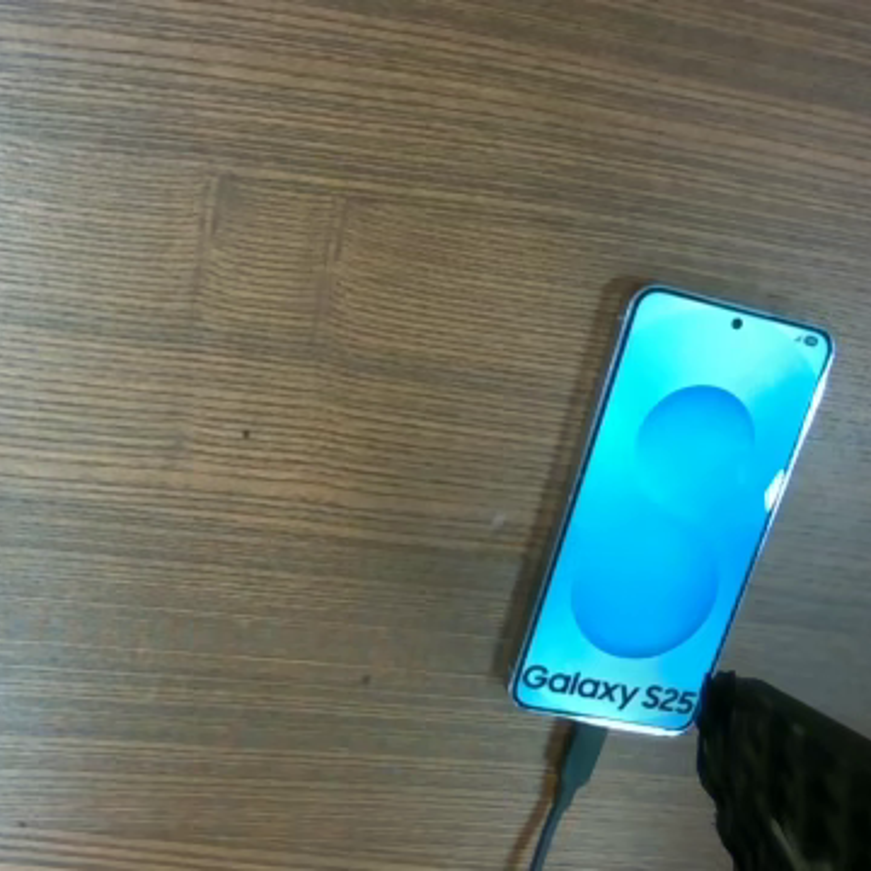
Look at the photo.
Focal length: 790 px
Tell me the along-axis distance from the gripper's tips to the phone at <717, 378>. 6 inches from the fingertips.
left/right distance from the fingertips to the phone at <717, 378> Approximately 5 inches right.
